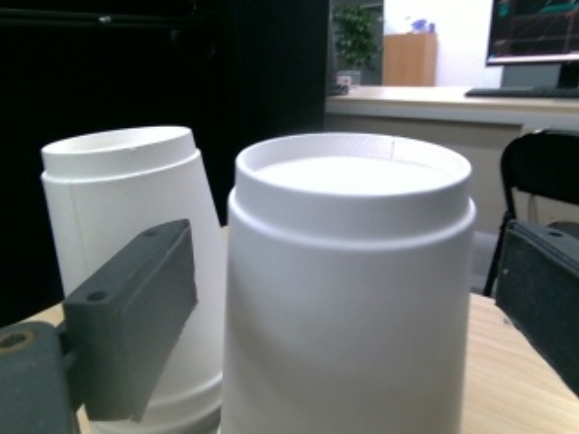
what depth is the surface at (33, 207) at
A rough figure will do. about 119 cm
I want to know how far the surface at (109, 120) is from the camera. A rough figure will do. about 130 cm
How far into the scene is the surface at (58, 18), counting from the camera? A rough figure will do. about 113 cm
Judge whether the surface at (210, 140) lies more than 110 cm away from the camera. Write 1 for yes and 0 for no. 1
